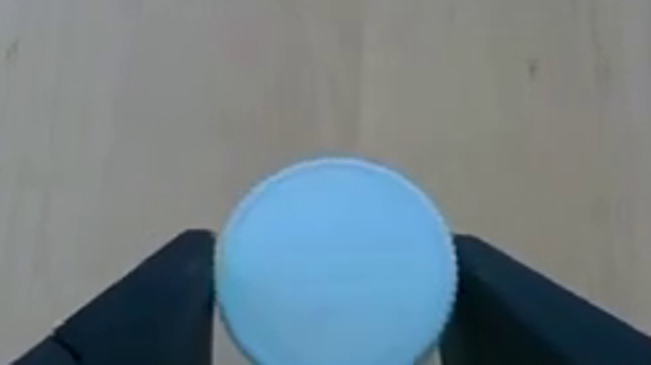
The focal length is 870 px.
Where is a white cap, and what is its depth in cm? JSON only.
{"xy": [334, 267], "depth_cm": 9.6}
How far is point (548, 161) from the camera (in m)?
0.16
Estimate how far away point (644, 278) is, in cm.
15.1
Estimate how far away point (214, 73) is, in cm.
17.4
